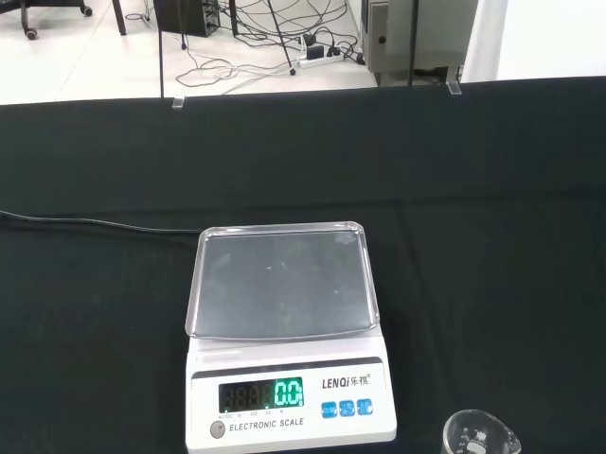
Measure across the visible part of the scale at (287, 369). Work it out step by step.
Real span ≈ 18.3 cm
Opposite edges: (189, 342), (380, 333)
Span in pixels = √((380 - 189)² + (342 - 333)²) = 191 px
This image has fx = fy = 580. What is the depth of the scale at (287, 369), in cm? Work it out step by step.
Depth = focal length · real span / span in pixels = 580 · 18.3 / 191 = 55.6 cm
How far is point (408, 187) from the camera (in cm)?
82.3
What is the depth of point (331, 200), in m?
0.804
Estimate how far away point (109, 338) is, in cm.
63.0
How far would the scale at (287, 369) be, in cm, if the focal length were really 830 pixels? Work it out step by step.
Depth = focal length · real span / span in pixels = 830 · 18.3 / 191 = 79.5 cm
